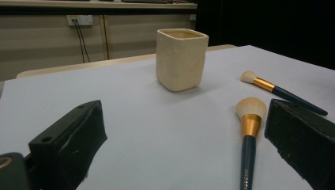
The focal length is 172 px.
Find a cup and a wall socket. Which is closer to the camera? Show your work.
Cup: pixel (182, 59), depth ≈ 30.8 cm
Wall socket: pixel (80, 19), depth ≈ 125.4 cm
Depths: 30.8 < 125.4
Closer: cup
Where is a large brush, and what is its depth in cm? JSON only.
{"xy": [249, 131], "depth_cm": 23.6}
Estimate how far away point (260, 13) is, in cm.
116.3
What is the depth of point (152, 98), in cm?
32.7
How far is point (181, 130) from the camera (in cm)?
25.7
